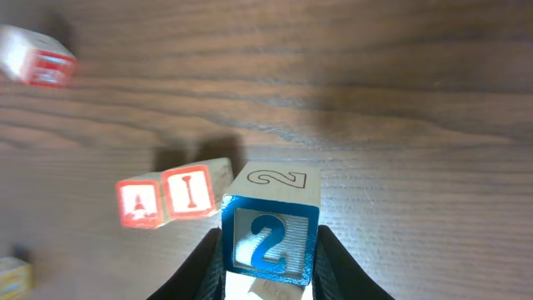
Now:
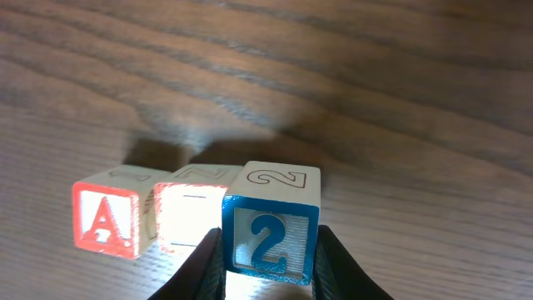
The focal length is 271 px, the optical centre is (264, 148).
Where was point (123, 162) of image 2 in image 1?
[152, 171]
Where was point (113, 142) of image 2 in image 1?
[145, 158]
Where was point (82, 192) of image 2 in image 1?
[124, 187]
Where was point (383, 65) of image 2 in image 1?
[304, 67]
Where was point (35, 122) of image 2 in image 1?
[99, 155]
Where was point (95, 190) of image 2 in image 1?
[131, 184]
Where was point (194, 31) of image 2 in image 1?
[182, 74]
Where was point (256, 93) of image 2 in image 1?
[226, 106]
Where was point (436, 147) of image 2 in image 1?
[357, 116]
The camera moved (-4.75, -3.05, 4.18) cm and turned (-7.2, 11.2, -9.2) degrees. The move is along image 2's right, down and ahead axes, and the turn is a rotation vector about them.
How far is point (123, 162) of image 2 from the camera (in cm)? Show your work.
Same point in image 1: (152, 171)
Lens distortion: small
Corrected for the turn = (152, 171) rotated by (7.2, -11.2, 9.2) degrees = (84, 113)
Parallax in y = 113 − 162 = -49 px
Pixels from centre = 113 − 148 = -35 px
Depth = (focal length × move down − pixels from centre × move ahead) / parallax = (271 × (-3.05) − (-35) × 4.18) / (-49) = (-826.55 − (-146.3)) / (-49) = -680.25 / (-49) = 13.9 cm
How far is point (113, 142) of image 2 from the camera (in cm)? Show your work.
Same point in image 1: (145, 158)
Lens distortion: small
Corrected for the turn = (145, 158) rotated by (7.2, -11.2, 9.2) degrees = (77, 97)
Parallax in y = 97 − 142 = -45 px
Pixels from centre = 97 − 148 = -51 px
Depth = (focal length × move down − pixels from centre × move ahead) / parallax = (271 × (-3.05) − (-51) × 4.18) / (-45) = (-826.55 − (-213.18)) / (-45) = -613.37 / (-45) = 13.6 cm
